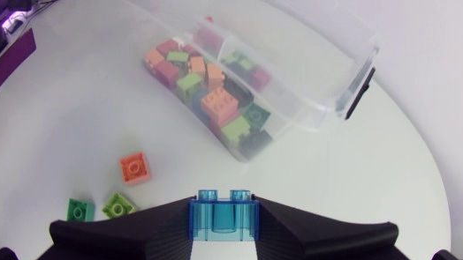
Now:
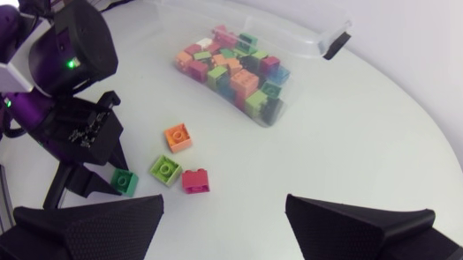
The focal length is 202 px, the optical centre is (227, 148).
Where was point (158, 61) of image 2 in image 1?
[128, 54]
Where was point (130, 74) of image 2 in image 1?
[94, 71]
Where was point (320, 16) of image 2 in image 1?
[337, 26]
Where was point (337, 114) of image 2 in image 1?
[332, 145]
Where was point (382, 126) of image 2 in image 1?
[379, 162]
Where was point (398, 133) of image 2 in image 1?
[394, 170]
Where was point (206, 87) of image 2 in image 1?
[175, 96]
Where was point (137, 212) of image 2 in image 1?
on the gripper
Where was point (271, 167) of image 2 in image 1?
hidden
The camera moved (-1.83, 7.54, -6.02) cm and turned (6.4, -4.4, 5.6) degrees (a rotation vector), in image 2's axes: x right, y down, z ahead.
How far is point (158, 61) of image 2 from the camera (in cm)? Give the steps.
Match in image 1: (128, 54)
Lens distortion: too large to triangulate
Estimated depth ≈ 39.9 cm
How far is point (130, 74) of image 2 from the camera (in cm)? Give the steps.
Match in image 1: (94, 71)
Lens distortion: too large to triangulate
Estimated depth ≈ 38.0 cm
